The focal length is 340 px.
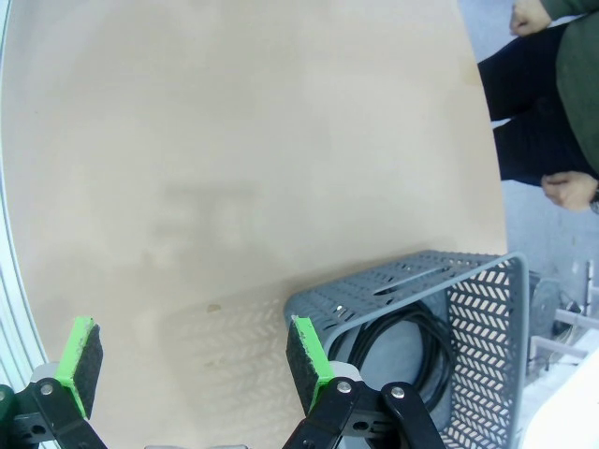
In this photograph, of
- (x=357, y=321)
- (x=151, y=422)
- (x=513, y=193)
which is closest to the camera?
(x=357, y=321)

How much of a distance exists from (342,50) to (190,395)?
0.395 metres

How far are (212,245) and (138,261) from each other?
0.073 m

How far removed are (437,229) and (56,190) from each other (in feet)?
1.337

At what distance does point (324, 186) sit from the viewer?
13.15 inches

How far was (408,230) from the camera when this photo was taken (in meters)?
0.365

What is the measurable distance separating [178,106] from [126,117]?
0.050 m

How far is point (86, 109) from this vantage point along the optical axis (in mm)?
264

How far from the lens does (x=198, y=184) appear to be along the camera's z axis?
0.300m

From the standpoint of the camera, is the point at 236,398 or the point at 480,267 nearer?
the point at 480,267

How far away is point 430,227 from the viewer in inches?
14.71

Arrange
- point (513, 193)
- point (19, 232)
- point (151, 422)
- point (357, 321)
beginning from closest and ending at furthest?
point (357, 321), point (19, 232), point (151, 422), point (513, 193)

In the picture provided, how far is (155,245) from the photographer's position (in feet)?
0.960

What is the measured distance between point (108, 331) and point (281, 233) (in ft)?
0.645

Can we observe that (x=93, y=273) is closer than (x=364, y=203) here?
Yes

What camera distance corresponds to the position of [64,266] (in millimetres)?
268

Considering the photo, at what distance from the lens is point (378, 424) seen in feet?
0.301

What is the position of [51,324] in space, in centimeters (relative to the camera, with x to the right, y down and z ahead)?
(-24.5, 9.2, 26.5)

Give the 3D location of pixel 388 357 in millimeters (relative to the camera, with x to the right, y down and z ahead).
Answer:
(106, 150, 376)

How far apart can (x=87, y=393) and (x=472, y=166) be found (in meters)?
0.436

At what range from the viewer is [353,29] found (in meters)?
0.331

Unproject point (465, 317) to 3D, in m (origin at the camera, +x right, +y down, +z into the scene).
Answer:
(0.199, 0.103, 0.366)
